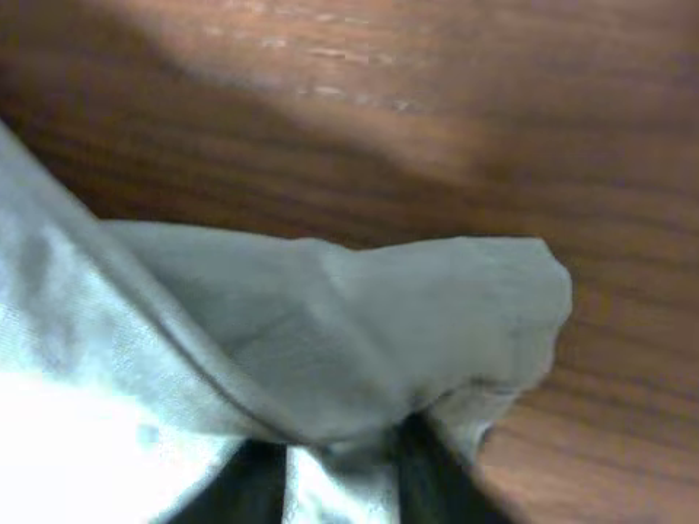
(1) What is the distance between the camera and the surface at (609,109)?
(A) 4.5cm
(B) 9.7cm
Solution: B
(2) What distance separates the surface at (315,265) from the camera?
(A) 9.8cm
(B) 15.6cm
Solution: A
(3) Please report the distance between the lens and the surface at (344,221).
(A) 10.9cm
(B) 5.7cm
Solution: A
(4) Report the depth value at the surface at (621,296).
(A) 10.3cm
(B) 22.1cm
Solution: A
